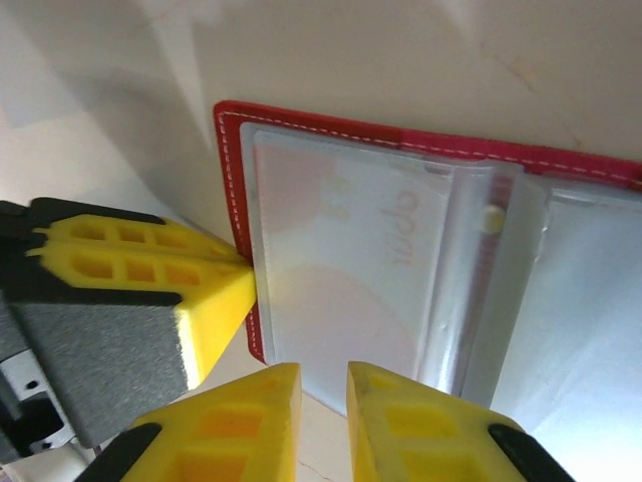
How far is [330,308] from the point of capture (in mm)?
115

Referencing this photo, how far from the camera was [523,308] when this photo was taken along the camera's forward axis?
79 millimetres

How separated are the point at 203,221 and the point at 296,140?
6.4 centimetres

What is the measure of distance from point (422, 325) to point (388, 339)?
13 mm

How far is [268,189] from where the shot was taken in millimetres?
110

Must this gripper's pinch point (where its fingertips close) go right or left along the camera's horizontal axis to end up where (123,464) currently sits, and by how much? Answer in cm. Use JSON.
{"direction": "left", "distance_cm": 2.8}

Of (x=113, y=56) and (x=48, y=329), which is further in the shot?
(x=113, y=56)

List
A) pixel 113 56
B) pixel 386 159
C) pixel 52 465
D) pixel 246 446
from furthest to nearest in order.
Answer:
pixel 52 465
pixel 113 56
pixel 386 159
pixel 246 446

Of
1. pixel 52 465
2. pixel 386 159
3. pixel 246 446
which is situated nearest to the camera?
pixel 246 446

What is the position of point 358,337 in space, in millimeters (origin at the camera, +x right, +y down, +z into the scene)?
(11, 28, 114)

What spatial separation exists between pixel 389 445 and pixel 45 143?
216 mm

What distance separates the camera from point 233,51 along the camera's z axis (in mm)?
105

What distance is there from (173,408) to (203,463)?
0.044 feet

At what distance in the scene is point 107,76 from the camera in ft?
0.47

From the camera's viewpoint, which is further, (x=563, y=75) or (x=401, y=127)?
(x=401, y=127)

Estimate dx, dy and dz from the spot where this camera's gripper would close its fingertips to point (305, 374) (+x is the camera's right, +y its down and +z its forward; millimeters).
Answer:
(-6, 13, 45)

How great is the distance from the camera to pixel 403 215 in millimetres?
87

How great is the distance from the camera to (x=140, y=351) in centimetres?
10.5

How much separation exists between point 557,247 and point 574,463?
0.05m

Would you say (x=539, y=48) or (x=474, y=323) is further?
(x=474, y=323)

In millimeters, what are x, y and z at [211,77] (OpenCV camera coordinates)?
(-31, -47, 114)

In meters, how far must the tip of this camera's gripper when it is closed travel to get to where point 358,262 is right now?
0.03

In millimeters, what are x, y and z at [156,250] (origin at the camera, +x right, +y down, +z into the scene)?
(-50, 3, 122)

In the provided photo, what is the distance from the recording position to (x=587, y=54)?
64mm

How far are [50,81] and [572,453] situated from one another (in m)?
0.22

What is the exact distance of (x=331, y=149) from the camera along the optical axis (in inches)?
3.64

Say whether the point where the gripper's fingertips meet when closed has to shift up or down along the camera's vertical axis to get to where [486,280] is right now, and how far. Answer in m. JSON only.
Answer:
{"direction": "up", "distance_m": 0.025}
